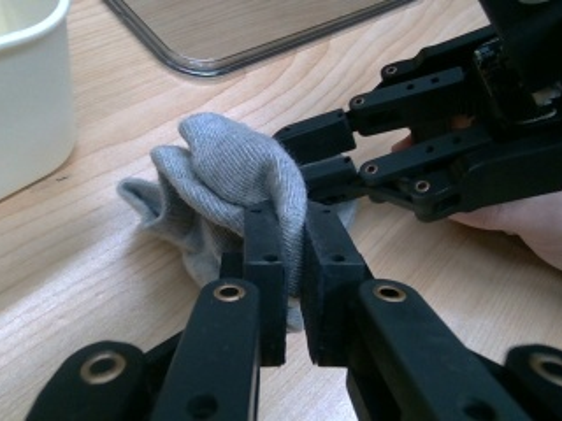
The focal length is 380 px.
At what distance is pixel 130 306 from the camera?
0.489ft

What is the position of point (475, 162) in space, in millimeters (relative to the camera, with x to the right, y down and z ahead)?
(68, -17, 141)

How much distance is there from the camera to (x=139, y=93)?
0.673 ft

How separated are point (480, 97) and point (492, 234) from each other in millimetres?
107

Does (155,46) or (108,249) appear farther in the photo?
(155,46)

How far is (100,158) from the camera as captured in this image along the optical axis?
17.7cm

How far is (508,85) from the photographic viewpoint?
0.499 feet

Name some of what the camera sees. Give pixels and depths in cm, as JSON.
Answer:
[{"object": "sock", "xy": [220, 176], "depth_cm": 9.5}]

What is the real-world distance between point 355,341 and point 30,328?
0.126m

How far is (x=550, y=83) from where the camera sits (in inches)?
5.19

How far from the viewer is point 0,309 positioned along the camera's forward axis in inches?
5.22

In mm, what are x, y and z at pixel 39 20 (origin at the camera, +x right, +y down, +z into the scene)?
(-92, -73, 137)

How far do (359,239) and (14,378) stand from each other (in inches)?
6.35

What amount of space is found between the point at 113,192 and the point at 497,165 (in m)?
0.157

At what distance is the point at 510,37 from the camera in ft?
0.411

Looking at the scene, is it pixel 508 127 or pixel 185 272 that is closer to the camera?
pixel 508 127

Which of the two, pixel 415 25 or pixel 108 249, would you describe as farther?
pixel 415 25

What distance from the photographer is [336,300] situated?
0.069 meters
